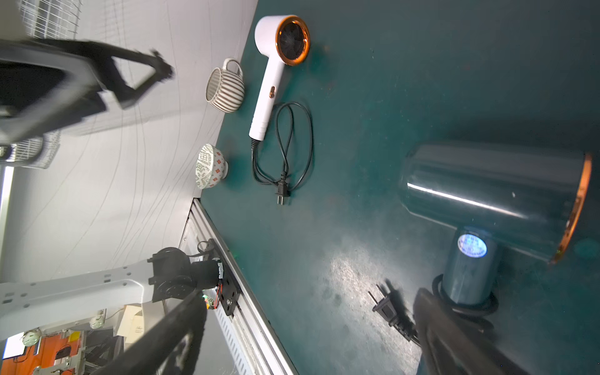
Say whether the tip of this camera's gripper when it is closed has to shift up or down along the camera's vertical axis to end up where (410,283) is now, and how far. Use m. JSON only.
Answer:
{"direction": "down", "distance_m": 0.059}

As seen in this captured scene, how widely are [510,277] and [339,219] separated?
0.629 ft

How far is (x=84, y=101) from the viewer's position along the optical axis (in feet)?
0.657

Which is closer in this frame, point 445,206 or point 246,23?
point 445,206

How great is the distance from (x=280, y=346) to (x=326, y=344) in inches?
4.23

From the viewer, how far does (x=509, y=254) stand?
0.638 ft

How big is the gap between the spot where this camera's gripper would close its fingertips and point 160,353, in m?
0.055

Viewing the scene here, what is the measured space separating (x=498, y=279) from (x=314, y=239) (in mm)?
228

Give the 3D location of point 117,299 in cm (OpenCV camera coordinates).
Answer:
(-34.1, 19.6, 37.7)

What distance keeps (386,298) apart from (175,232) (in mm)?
769

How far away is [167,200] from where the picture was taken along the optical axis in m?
0.706

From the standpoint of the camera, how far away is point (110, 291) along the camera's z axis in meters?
0.366

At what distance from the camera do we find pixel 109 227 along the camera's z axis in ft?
2.071

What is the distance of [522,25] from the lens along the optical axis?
213 mm

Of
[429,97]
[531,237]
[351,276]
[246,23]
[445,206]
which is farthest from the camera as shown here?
[246,23]

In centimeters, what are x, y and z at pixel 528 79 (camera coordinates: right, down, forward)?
(21.4, -9.3, 20.4)

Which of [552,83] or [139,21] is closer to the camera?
[552,83]

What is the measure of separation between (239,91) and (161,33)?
0.773ft

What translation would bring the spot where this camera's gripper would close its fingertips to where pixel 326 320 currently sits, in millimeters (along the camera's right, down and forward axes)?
(28, 142, 220)

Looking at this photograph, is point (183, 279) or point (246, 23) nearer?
point (183, 279)

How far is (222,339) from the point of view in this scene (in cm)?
49.4

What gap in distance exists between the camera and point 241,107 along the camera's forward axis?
0.618 metres

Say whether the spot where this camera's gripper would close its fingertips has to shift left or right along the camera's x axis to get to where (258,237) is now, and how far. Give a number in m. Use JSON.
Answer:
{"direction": "left", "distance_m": 0.108}

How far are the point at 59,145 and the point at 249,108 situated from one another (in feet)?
1.496

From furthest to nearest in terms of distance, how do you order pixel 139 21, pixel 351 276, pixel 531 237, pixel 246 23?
pixel 246 23 → pixel 139 21 → pixel 351 276 → pixel 531 237

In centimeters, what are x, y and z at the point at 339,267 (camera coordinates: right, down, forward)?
(4.9, 11.8, 31.3)

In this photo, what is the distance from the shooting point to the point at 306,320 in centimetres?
34.0
